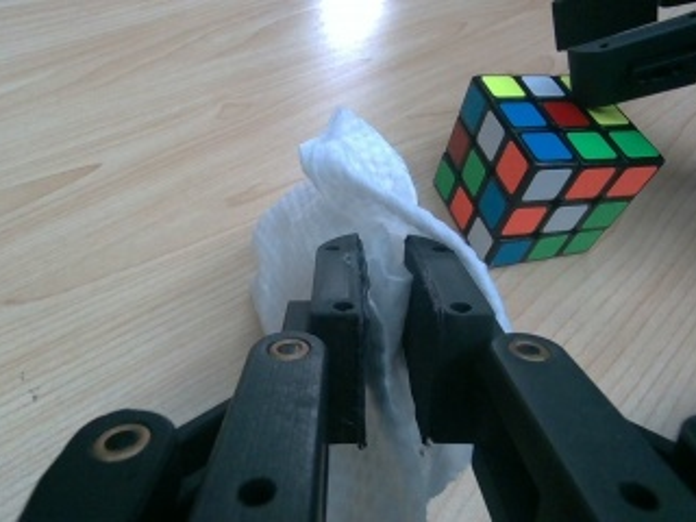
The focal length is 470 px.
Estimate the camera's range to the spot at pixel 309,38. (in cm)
30.5 cm
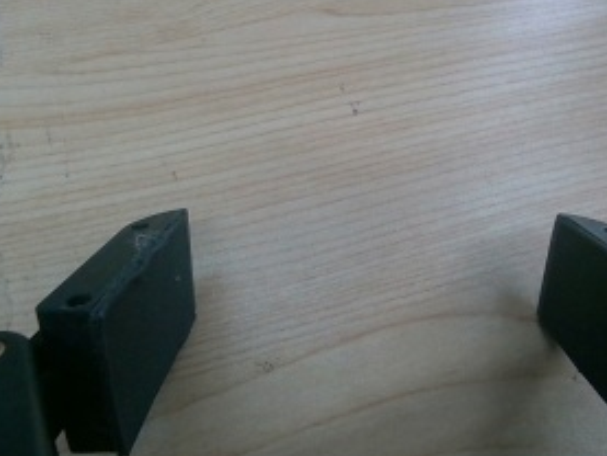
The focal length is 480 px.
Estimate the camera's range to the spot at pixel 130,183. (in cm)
12.0 cm
